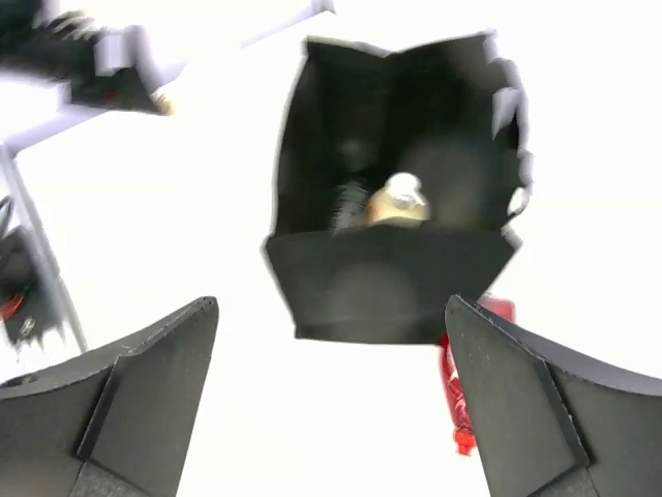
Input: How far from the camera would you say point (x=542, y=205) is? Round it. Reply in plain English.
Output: I'd say 65 cm.
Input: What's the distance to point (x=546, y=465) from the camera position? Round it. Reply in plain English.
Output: I'd estimate 8 cm.
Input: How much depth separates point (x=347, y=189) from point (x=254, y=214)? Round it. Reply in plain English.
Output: That's about 9 cm.
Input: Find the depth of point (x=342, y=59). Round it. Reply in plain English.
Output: About 43 cm.
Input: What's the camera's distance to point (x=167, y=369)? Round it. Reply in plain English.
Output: Around 11 cm.
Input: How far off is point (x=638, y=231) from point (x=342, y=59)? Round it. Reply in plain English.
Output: Just about 48 cm.
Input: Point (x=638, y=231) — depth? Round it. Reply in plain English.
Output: 57 cm.
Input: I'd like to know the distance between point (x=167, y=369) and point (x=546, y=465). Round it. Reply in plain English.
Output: I'd say 9 cm.
